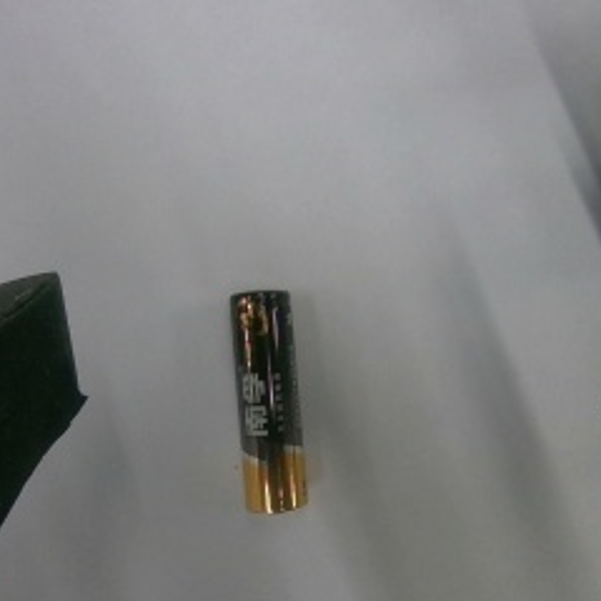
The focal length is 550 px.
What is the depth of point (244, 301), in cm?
12.1
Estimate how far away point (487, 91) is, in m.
0.136
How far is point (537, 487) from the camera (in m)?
0.128
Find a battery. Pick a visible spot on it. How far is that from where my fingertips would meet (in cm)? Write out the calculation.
Where the fingertips would meet: at (345, 332), depth: about 11.2 cm
Battery: at (264, 344), depth: about 12.0 cm
Forward = object depth - fingertip depth = 12.0 - 11.2 = 0.8 cm
Right of the fingertips: about -1.7 cm
Down from the fingertips: about 0.3 cm
Total distance = sqrt(forward^2 + right^2 + down^2) = sqrt(0.8^2 + (-1.7)^2 + 0.3^2) = 1.9 cm
